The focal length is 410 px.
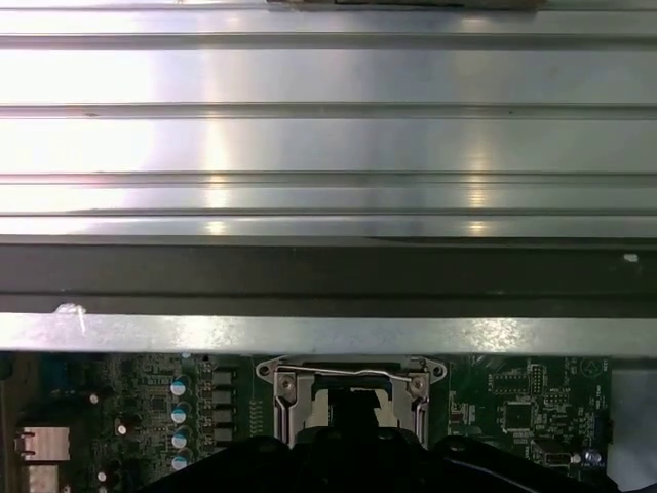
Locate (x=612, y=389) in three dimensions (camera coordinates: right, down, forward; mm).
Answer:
(170, 82, 239)

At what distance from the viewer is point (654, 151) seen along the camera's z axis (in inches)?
9.55

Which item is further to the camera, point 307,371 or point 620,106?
point 620,106

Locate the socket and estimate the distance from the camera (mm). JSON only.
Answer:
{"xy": [320, 409], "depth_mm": 216}

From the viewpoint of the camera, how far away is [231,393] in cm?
22.0

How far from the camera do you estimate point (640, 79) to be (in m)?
0.24

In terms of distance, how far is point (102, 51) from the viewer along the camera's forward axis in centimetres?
22.9

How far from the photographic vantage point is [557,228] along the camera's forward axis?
9.67 inches

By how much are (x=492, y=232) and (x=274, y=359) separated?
5.88 inches

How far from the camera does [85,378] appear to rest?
0.734 ft

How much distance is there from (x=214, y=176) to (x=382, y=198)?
4.02 inches

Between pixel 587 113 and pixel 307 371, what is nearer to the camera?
pixel 307 371

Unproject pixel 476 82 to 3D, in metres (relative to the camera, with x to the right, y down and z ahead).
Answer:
(0.088, -0.100, 0.238)

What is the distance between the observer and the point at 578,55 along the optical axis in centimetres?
23.6

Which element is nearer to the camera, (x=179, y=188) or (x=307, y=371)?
(x=307, y=371)

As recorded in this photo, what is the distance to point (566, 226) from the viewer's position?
0.25 meters

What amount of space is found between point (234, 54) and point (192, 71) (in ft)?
0.09

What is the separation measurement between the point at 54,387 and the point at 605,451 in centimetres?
30.5
